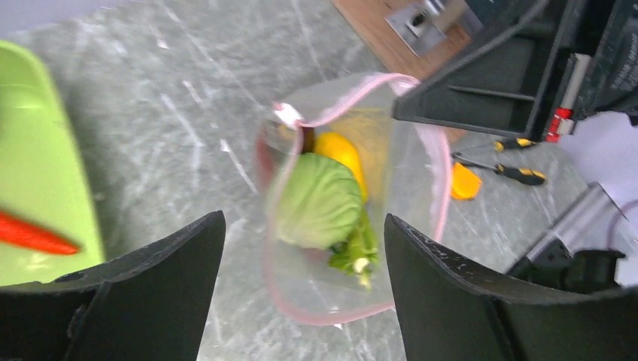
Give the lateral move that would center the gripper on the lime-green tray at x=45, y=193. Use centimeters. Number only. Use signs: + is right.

-33.9

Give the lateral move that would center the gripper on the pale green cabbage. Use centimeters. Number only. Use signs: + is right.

0.7

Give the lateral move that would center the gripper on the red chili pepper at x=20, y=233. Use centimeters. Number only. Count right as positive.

-33.6

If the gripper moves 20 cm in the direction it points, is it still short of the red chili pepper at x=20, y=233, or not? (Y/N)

N

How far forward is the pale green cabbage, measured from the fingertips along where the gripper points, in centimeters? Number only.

9.1

